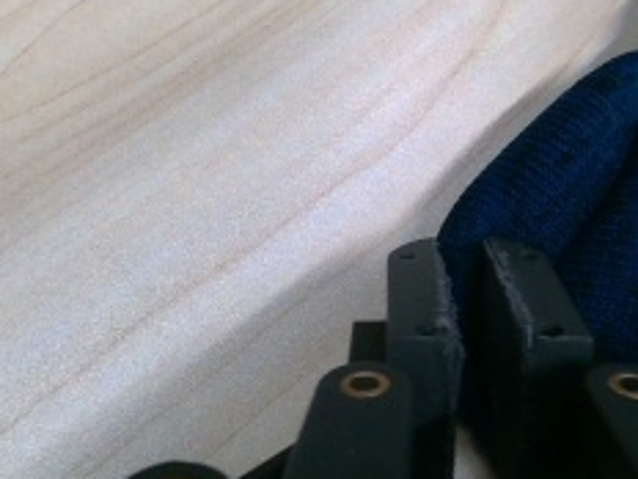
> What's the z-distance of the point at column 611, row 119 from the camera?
9.2 cm
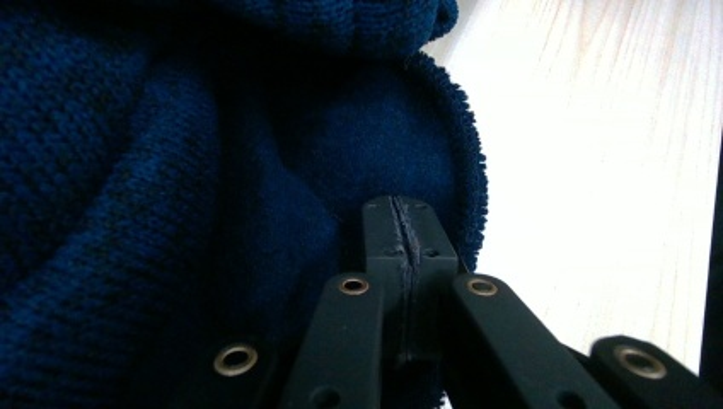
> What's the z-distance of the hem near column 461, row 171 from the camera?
10.7 cm
